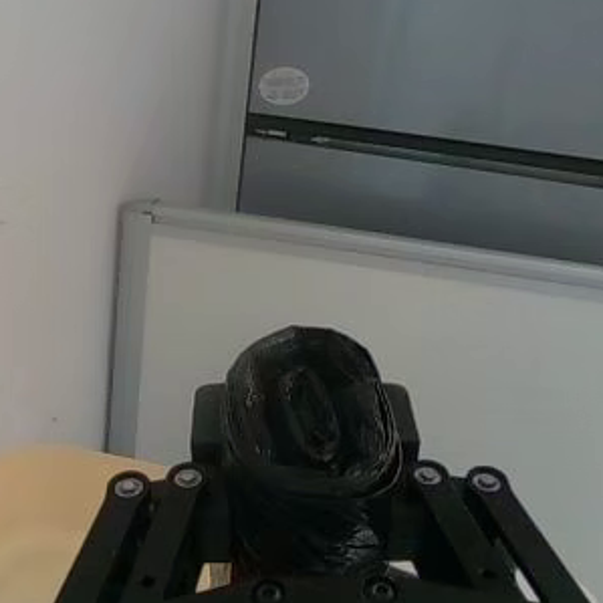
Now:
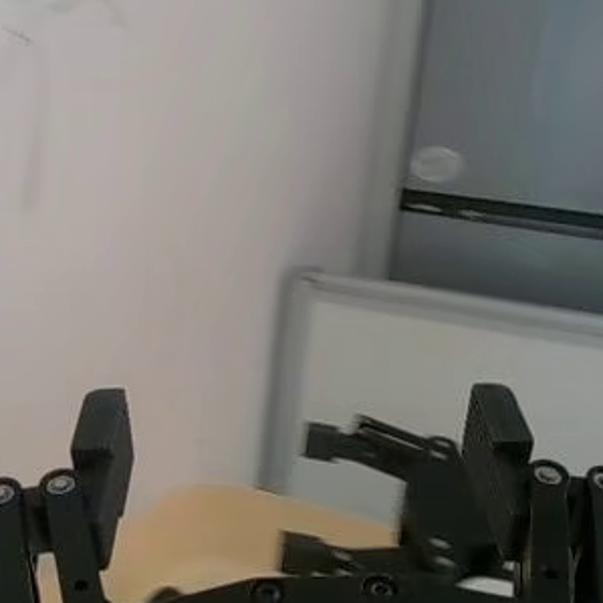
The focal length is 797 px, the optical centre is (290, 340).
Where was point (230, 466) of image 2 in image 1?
[71, 418]
